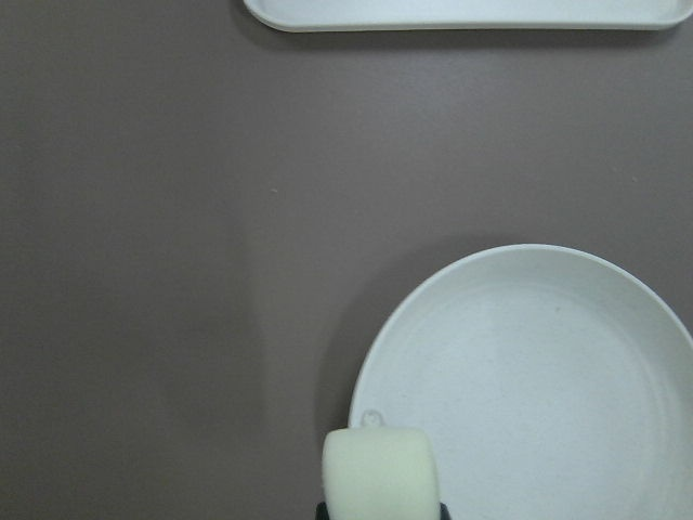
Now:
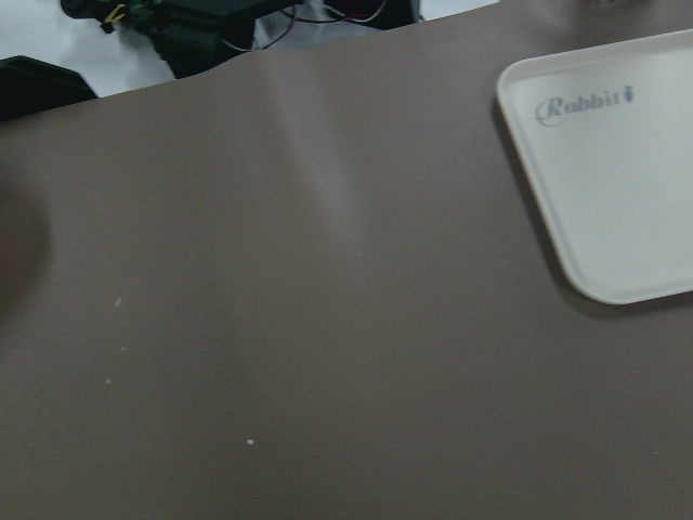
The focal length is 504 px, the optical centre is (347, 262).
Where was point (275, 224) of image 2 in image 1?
out of view
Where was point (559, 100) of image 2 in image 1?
out of view
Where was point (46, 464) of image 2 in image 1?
out of view
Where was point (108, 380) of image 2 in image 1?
out of view
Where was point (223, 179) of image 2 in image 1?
out of view
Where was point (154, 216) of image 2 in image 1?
out of view
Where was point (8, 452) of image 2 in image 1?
out of view
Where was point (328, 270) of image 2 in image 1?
out of view
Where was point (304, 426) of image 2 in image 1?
out of view
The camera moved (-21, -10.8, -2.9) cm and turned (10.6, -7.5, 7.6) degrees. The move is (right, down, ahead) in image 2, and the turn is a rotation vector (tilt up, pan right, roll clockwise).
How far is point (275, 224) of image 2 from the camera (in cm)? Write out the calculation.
In image 1: out of view, so can't triangulate
Depth by eye ≈ 40.0 cm
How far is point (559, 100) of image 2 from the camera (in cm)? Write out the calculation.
In image 1: out of view, so can't triangulate
Depth by eye ≈ 42.4 cm
